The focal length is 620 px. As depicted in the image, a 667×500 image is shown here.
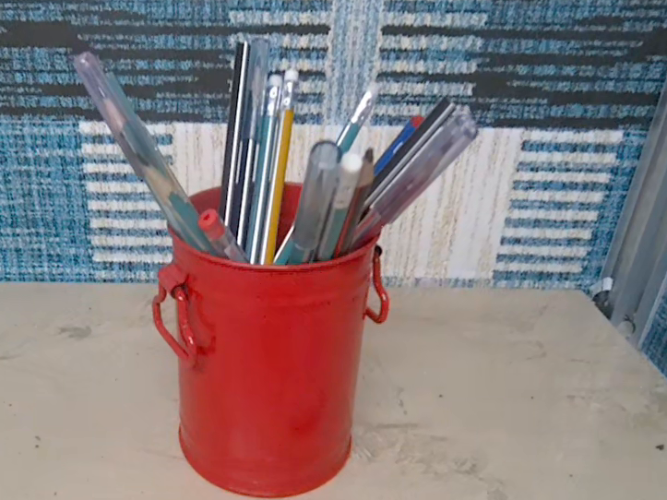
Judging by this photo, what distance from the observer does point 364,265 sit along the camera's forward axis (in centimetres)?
27.1

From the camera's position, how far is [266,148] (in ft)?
1.03

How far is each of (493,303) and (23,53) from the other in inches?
15.00

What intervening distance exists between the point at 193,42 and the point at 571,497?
14.01 inches

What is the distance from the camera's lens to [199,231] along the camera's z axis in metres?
0.26

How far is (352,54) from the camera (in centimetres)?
46.9

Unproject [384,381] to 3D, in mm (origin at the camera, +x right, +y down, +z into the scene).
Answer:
(29, 77, 385)

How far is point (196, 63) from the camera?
0.46 meters

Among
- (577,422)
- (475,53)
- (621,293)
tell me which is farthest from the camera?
(621,293)

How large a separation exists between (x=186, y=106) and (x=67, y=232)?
134 millimetres

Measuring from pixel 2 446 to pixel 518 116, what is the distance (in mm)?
405

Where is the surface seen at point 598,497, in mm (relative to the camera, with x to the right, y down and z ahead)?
(129, 116, 320)

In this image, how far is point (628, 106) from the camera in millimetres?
503

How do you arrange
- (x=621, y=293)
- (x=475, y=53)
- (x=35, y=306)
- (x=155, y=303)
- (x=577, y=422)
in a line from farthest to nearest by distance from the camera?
(x=621, y=293)
(x=475, y=53)
(x=35, y=306)
(x=577, y=422)
(x=155, y=303)

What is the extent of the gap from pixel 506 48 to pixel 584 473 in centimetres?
27.5

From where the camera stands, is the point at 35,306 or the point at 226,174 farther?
the point at 35,306

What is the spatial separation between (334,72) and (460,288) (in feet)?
0.58

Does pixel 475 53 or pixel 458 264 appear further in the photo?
pixel 458 264

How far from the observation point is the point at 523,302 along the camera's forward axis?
49.2 cm

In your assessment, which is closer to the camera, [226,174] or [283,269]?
[283,269]

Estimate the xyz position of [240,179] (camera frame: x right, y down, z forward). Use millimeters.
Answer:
(-47, -30, 305)

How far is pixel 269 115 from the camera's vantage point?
12.53 inches

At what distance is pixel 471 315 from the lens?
471 mm
